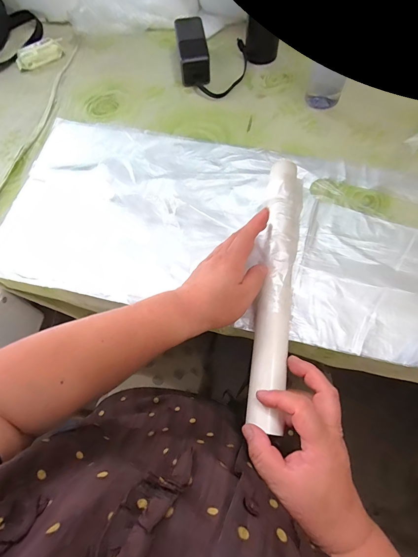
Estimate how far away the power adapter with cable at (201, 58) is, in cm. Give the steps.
Opposite edges: (199, 17), (200, 91)
Actual size: about 13.7 cm
Size in the image = sqrt((200 - 199)^2 + (91 - 17)^2) = 74 px
Focal length: about 310 px
Depth = focal length * actual size / size in the image = 310 * 13.7 / 74 = 57.4 cm
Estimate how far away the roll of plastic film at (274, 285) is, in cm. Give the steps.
Opposite edges: (286, 160), (264, 431)
Actual size: about 35.3 cm
Size in the image = sqrt((286 - 264)^2 + (431 - 160)^2) = 272 px
Depth = focal length * actual size / size in the image = 310 * 35.3 / 272 = 40.2 cm
